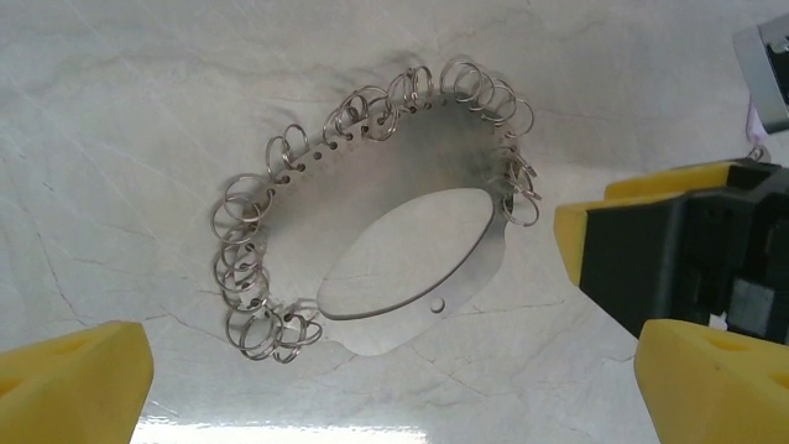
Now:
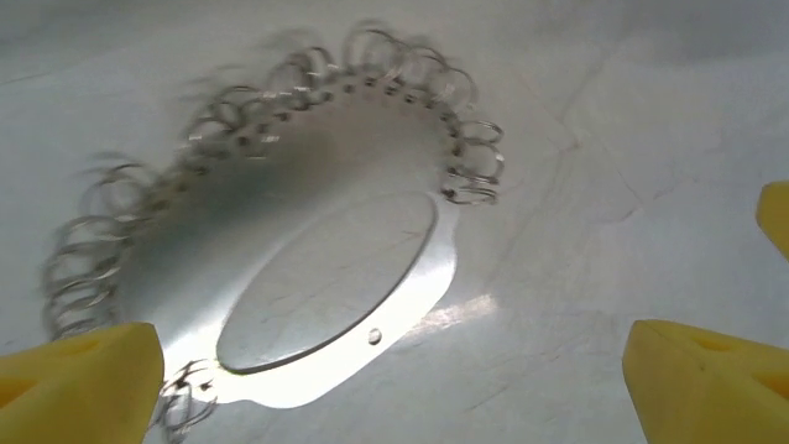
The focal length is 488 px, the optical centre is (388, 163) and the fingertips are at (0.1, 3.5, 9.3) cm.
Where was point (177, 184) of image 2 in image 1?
[316, 153]
